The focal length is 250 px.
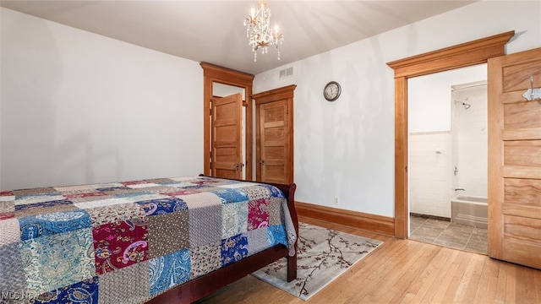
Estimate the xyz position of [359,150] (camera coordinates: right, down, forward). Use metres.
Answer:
(1.28, -0.02, 3.62)

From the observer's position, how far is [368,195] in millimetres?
3527

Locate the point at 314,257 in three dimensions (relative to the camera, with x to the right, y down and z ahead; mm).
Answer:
(459, 1096, 2613)

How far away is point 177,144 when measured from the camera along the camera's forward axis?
412cm

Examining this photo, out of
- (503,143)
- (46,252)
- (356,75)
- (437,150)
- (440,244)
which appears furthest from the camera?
(437,150)

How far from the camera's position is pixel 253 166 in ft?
17.1

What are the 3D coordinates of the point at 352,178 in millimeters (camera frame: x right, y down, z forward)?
(1194, 390, 3701)

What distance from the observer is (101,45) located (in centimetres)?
337

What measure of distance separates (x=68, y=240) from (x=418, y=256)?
298 cm

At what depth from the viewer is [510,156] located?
8.02 feet

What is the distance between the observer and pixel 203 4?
2.66 metres

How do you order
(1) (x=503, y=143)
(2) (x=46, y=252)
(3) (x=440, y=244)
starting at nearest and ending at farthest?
(2) (x=46, y=252), (1) (x=503, y=143), (3) (x=440, y=244)

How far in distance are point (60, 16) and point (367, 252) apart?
436cm

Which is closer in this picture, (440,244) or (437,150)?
(440,244)

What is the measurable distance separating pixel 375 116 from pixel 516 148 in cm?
146

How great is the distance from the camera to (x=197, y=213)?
1512 mm

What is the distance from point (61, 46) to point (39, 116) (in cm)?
88

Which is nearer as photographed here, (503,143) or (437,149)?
(503,143)

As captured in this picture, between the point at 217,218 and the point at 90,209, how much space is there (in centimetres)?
68

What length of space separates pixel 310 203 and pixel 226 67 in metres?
2.88

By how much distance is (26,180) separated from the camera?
2.88 meters

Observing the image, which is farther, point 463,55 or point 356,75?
point 356,75

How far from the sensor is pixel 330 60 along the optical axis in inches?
156
